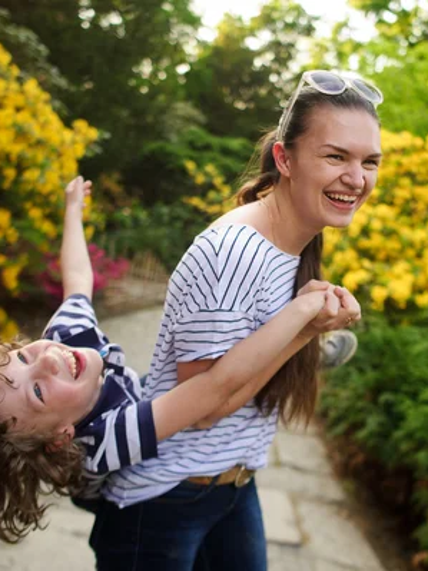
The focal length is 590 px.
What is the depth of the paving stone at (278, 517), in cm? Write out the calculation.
Edge pixels: (277, 489), (285, 544)
Actual size ~ 32.3 cm
Size in pixels = sqrt((285 - 277)**2 + (544 - 489)**2) = 56 px
Distance from the camera = focal length * actual size / size in pixels = 590 * 32.3 / 56 = 340.3 cm
